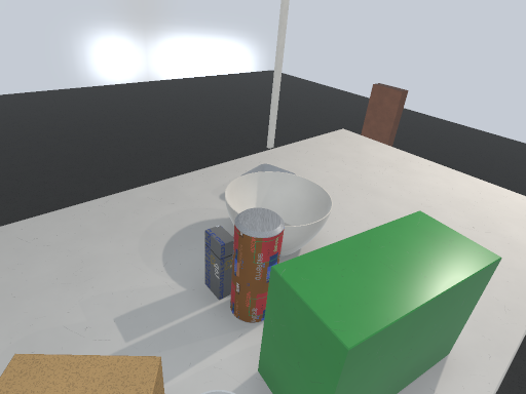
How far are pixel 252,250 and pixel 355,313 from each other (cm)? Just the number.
13.3
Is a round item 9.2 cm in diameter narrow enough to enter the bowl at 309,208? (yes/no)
yes
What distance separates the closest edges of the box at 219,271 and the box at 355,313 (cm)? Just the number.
10.5
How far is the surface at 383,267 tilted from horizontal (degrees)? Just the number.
0
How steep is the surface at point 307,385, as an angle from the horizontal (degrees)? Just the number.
90
